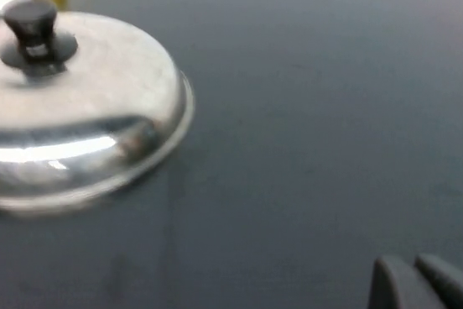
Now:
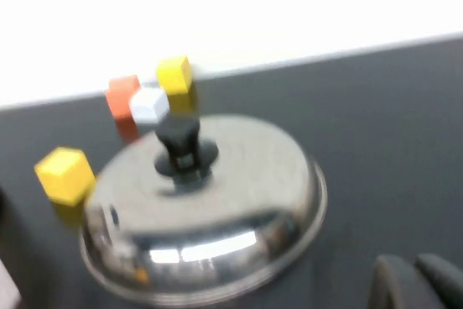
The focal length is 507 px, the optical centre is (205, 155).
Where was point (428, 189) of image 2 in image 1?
[289, 106]
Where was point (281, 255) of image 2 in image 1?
[139, 161]
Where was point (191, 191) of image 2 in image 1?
[41, 87]
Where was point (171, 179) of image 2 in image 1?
[18, 70]
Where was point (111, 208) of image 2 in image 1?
out of view
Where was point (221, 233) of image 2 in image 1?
[74, 134]
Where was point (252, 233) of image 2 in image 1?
[108, 136]
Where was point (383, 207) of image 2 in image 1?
[246, 121]
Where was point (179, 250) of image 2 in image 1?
[23, 149]
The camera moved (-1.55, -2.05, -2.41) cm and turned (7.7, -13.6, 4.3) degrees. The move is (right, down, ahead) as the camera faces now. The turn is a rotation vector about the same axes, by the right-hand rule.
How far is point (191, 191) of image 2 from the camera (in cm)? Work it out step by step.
Match in image 1: (41, 87)
Lens distortion: small
Without the rotation = (41, 87) rotated by (-7.7, 13.6, -4.3) degrees = (166, 165)
Shift in y = 165 − 191 = -26 px
Pixels from centre = 165 − 155 = 10 px
Depth = (focal length × move down − pixels from centre × move ahead) / shift = (507 × (-2.05) − 10 × (-2.41)) / (-26) = (-1039.35 − (-24.1)) / (-26) = -1015.25 / (-26) = 39.0 cm
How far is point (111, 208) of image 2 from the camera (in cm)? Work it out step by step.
Match in image 1: out of view, so can't triangulate
Depth by eye ≈ 40.5 cm
